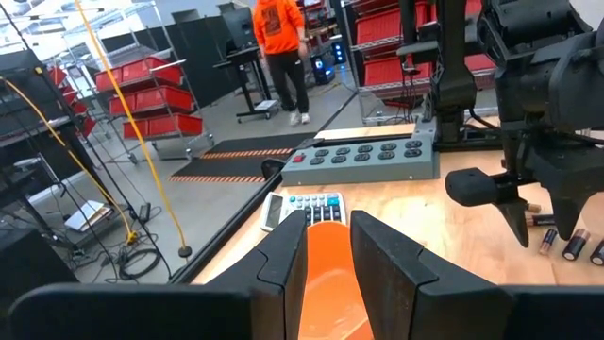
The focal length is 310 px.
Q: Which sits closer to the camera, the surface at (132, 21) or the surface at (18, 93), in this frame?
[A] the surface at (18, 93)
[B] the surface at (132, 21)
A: [A]
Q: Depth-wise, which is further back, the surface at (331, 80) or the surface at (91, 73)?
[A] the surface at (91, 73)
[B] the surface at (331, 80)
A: [B]
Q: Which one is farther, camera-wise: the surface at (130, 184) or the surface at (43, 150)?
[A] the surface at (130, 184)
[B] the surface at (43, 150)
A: [A]
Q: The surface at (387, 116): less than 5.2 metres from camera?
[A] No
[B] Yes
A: [B]
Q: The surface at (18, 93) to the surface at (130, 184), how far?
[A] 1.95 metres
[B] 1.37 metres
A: [A]
